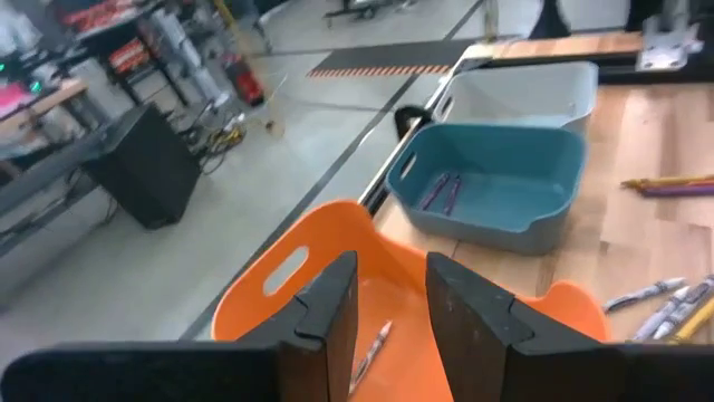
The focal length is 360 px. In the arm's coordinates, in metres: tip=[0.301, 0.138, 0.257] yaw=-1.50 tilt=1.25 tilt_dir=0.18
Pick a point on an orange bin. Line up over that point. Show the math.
Orange bin: pixel (405, 377)
Spot straight below the gripper: below the picture
Error right in the picture ≈ -0.046 m
Error up in the picture ≈ 0.087 m
Picture right, in the arm's axes = (cos(yaw), sin(yaw)) = (cos(-1.50), sin(-1.50)) = (0.071, -0.997)
Picture up, in the arm's axes = (-sin(yaw), cos(yaw)) = (0.997, 0.071)
Move = error right × picture right + error up × picture up = -0.046 × (0.071, -0.997) + 0.087 × (0.997, 0.071) = (0.083, 0.052) m
New position = tip + move = (0.301, 0.138) + (0.083, 0.052) = (0.384, 0.190) m
Distance to move = √(0.083² + 0.052²) = 0.098 m
Lined up before the move (within 0.02 m)? 0.098 ≥ 0.02, so no
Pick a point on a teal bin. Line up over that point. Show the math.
Teal bin: pixel (514, 166)
Spot straight below the gripper: below the picture
Error right in the picture ≈ 0.129 m
Error up in the picture ≈ 0.323 m
Picture right, in the arm's axes = (cos(yaw), sin(yaw)) = (cos(-1.50), sin(-1.50)) = (0.071, -0.997)
Picture up, in the arm's axes = (-sin(yaw), cos(yaw)) = (0.997, 0.071)
Move = error right × picture right + error up × picture up = 0.129 × (0.071, -0.997) + 0.323 × (0.997, 0.071) = (0.331, -0.106) m
New position = tip + move = (0.301, 0.138) + (0.331, -0.106) = (0.632, 0.032) m
Distance to move = √(0.331² + (-0.106)²) = 0.348 m
Lined up before the move (within 0.02 m)? 0.348 ≥ 0.02, so no
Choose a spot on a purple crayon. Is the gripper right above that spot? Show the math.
Purple crayon: pixel (442, 180)
Spot straight below the gripper: below the picture
Error right in the picture ≈ 0.037 m
Error up in the picture ≈ 0.349 m
Picture right, in the arm's axes = (cos(yaw), sin(yaw)) = (cos(-1.50), sin(-1.50)) = (0.071, -0.997)
Picture up, in the arm's axes = (-sin(yaw), cos(yaw)) = (0.997, 0.071)
Move = error right × picture right + error up × picture up = 0.037 × (0.071, -0.997) + 0.349 × (0.997, 0.071) = (0.351, -0.012) m
New position = tip + move = (0.301, 0.138) + (0.351, -0.012) = (0.652, 0.126) m
Distance to move = √(0.351² + (-0.012)²) = 0.351 m
Lined up (within 0.02 m)? 0.351 ≥ 0.02, so no
